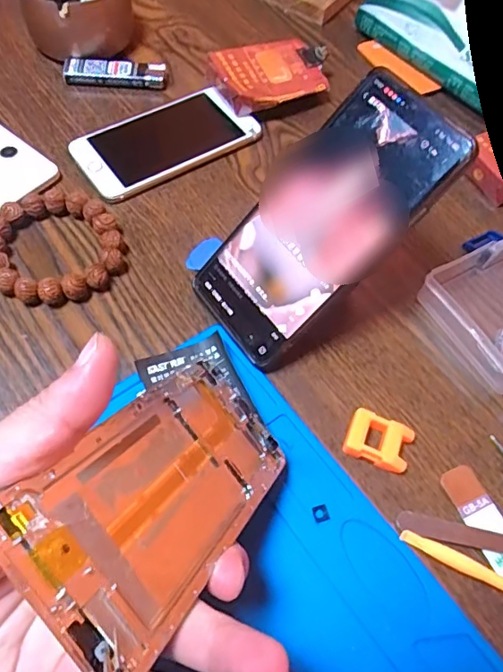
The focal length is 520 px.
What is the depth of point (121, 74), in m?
0.41
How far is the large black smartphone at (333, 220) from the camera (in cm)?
28.8
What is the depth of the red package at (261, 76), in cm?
41.4
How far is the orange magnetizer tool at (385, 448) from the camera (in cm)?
28.6
